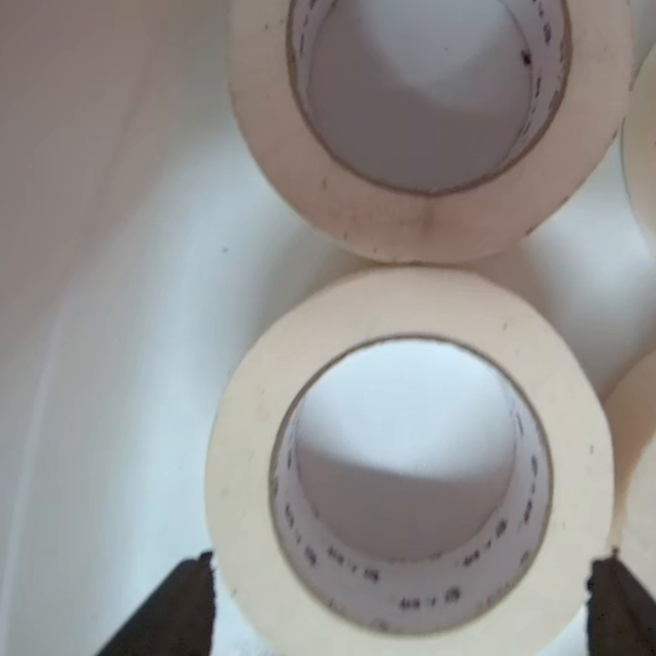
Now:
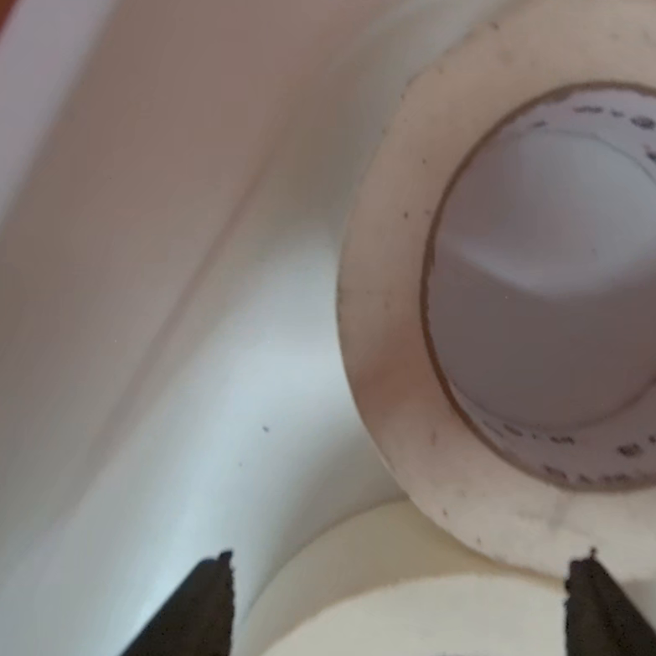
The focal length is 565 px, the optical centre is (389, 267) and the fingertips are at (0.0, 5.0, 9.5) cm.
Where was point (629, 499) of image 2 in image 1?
[478, 192]
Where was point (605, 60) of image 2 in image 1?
out of view
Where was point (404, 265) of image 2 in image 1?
[272, 63]
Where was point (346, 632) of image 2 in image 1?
[294, 335]
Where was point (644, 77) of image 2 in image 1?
out of view
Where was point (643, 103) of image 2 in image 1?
out of view
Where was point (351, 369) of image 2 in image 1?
[254, 150]
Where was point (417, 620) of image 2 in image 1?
[344, 315]
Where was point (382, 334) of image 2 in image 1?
[269, 118]
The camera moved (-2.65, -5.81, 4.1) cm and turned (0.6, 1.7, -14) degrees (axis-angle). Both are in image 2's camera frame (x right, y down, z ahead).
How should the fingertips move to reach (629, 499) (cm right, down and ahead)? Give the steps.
Match in image 1: (478, 192)
Lens distortion: small
Without the rotation = (478, 192) rotated by (-0.6, -1.7, 14) degrees = (476, 220)
Parallax in y = 220 − 499 = -279 px
Pixels from centre = 220 − 267 = -47 px
Depth = (focal length × move down − pixels from centre × move ahead) / parallax = (565 × (-5.81) − (-47) × 4.1) / (-279) = (-3282.65 − (-192.7)) / (-279) = -3089.95 / (-279) = 11.1 cm
Right of the camera ≈ 4.7 cm
Down from the camera ≈ 4.3 cm
Offset = (right, down, depth) − fingertips = (4.7, 4.3, 11.1) − (0.0, 5.0, 9.5) = (4.7, -0.7, 1.6) cm
Would the fingertips close on that exact spot? no
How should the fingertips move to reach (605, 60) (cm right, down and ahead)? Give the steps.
Match in image 1: out of view, so can't triangulate
Depth by eye ≈ 11.9 cm
Right of the camera ≈ 4.6 cm
Down from the camera ≈ -4.1 cm
Offset = (right, down, depth) − fingertips = (4.6, -4.1, 11.9) − (0.0, 5.0, 9.5) = (4.6, -9.1, 2.4) cm
Would the fingertips close on that exact spot? no
